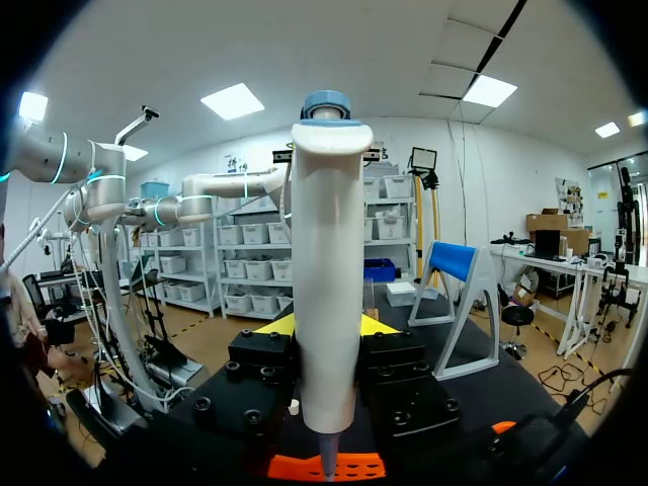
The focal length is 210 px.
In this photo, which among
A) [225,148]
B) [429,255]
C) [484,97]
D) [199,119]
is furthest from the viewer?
[225,148]

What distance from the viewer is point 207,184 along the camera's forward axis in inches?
27.17

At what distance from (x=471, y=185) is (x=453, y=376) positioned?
2919 millimetres

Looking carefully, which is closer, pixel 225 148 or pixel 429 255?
pixel 429 255

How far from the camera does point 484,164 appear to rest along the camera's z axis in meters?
2.390

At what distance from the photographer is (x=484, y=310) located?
6.728ft

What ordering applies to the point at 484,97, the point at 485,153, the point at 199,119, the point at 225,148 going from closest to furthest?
the point at 484,97, the point at 199,119, the point at 485,153, the point at 225,148

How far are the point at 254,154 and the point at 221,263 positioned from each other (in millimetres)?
1665

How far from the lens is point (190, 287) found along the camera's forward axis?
8.570ft

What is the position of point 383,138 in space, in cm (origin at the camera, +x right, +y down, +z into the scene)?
(74.1, -131.8, 259.9)

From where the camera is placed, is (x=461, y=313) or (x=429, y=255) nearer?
(x=461, y=313)

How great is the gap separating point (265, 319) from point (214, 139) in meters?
2.842

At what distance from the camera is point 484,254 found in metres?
0.303

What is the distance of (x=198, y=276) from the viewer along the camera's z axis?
2513mm

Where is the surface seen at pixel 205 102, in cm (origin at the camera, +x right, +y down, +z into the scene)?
(-140.9, -152.8, 179.2)

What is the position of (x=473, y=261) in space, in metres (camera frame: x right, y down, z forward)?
(0.262, 0.046, 0.319)

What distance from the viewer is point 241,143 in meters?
2.916

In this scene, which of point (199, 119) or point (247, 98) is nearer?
point (247, 98)

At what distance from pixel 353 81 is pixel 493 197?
245.3 centimetres

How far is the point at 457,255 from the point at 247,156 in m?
3.158

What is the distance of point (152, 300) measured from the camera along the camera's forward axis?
2.814 meters

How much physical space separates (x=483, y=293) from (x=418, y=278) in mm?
1458

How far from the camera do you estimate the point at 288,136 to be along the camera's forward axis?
110.24 inches
